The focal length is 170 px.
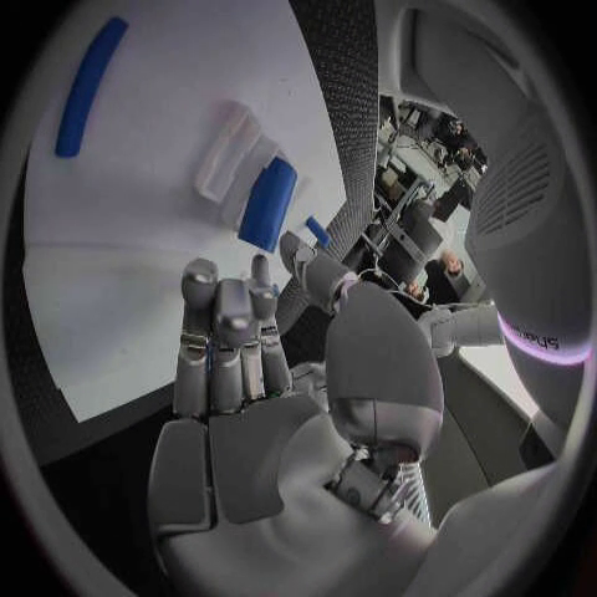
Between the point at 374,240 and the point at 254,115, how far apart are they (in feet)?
4.111

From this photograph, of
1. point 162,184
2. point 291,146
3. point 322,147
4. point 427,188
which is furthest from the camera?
point 427,188

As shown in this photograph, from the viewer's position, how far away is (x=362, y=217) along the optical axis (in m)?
0.498

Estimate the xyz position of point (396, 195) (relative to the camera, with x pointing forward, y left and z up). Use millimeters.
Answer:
(1179, -877, 702)

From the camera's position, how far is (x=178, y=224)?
0.105 meters

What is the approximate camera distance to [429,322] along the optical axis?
412mm

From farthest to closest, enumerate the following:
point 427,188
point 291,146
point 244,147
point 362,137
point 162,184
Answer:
1. point 427,188
2. point 362,137
3. point 291,146
4. point 244,147
5. point 162,184

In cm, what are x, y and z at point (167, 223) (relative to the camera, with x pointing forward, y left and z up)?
(9.7, 9.3, 4.4)

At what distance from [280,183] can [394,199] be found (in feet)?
4.974

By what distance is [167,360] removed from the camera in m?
0.189

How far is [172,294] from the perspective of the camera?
0.456 ft

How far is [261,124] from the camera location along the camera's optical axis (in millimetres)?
100

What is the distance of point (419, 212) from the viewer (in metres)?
1.077

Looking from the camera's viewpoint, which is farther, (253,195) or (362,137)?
(362,137)

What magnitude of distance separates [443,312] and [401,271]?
0.875 meters

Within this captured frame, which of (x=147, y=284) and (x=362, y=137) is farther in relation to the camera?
(x=362, y=137)

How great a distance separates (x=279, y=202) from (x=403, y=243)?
1.300 m

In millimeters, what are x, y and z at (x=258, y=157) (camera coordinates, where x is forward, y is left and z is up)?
(111, 28, 88)

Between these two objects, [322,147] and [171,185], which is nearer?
[171,185]

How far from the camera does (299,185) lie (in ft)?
0.580

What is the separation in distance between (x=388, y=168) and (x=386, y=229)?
19.51 inches

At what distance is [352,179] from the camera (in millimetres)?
280

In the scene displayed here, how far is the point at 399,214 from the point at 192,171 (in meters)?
1.433
